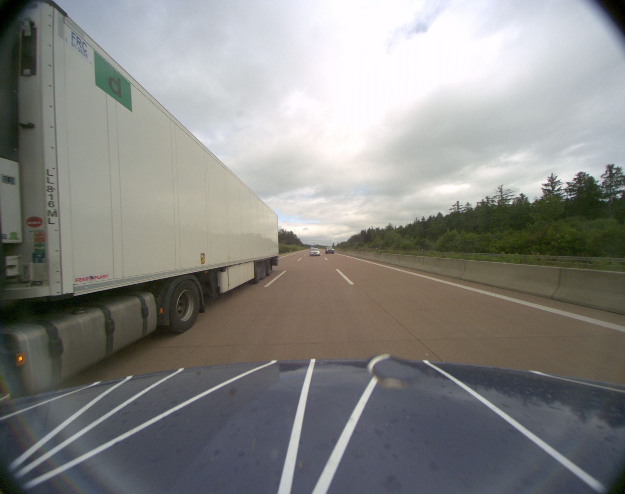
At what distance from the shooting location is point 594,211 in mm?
64345

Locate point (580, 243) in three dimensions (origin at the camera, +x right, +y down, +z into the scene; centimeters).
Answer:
(4189, -100, 3454)

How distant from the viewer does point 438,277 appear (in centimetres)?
1055

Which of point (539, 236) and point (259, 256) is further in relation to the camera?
point (539, 236)

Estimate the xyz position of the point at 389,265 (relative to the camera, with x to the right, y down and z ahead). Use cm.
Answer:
(589, 125, 1713)

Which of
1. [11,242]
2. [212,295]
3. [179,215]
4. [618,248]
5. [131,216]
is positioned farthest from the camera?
[618,248]

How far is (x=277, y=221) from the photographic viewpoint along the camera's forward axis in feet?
51.0

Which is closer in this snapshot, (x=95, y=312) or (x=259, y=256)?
(x=95, y=312)

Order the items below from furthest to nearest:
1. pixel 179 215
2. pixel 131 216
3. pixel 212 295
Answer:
pixel 212 295 > pixel 179 215 > pixel 131 216

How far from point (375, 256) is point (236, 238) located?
18.2 metres

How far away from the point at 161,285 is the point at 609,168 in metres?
105

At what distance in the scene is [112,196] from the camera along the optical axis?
271 cm

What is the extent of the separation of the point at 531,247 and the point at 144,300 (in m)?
57.3

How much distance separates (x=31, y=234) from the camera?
205 centimetres

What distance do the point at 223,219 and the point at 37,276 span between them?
4.13 metres

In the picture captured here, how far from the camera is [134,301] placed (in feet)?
11.2

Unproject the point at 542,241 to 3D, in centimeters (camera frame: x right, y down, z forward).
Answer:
(4174, -141, 4008)

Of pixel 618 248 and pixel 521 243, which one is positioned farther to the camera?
pixel 521 243

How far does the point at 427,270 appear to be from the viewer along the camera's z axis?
12053mm

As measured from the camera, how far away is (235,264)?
6.83m

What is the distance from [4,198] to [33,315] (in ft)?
3.42

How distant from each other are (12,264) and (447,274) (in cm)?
1217

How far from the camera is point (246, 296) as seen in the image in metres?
7.83
